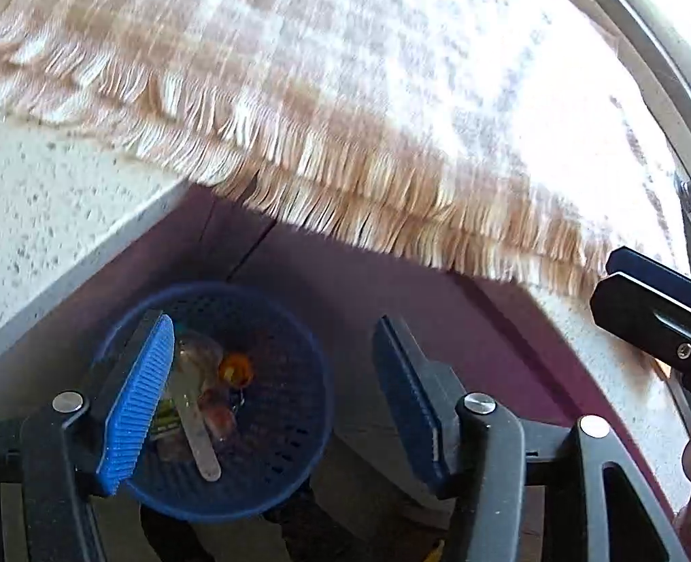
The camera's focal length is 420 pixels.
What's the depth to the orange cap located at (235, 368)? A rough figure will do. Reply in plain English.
By my estimate, the orange cap located at (235, 368) is 59 centimetres from the camera.
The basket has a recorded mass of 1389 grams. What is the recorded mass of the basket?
1389 grams.
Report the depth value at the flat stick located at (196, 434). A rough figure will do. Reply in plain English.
The camera depth at the flat stick located at (196, 434) is 47 centimetres.
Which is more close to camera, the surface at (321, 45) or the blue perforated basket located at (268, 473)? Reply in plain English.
Between the blue perforated basket located at (268, 473) and the surface at (321, 45), the nearer to the camera turns out to be the surface at (321, 45).
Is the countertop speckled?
Yes, it is speckled.
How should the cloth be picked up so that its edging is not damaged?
Gently, without pulling the fringe.
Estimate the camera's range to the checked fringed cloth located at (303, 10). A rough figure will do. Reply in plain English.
The range from the camera to the checked fringed cloth located at (303, 10) is 22 centimetres.
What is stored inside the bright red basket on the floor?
The basket is blue rather than red, and it holds a flat stick, an orange item and other small items.
